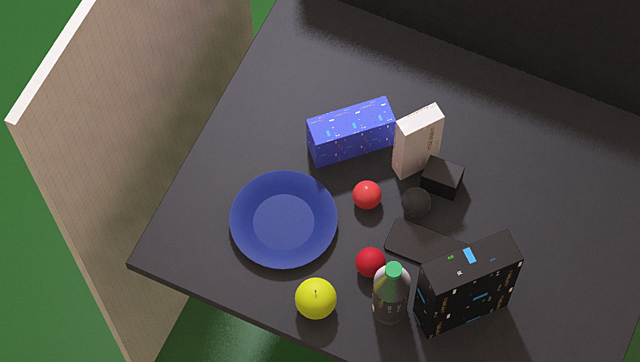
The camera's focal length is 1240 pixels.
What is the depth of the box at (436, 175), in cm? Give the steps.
Actual size ≈ 7.3 cm
Opposite edges: (423, 171), (459, 184)
Size in the image = √((459 - 423)² + (184 - 171)²) = 38 px
Depth = focal length × actual size / size in the image = 1240 × 7.3 / 38 = 238.2 cm
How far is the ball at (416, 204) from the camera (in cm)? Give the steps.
Actual size ≈ 5.4 cm
Opposite edges: (416, 187), (416, 216)
Size in the image = 216 - 187 = 29 px
Depth = focal length × actual size / size in the image = 1240 × 5.4 / 29 = 230.9 cm
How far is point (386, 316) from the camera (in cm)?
225.3
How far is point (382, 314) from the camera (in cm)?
225.0
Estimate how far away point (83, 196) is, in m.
2.309
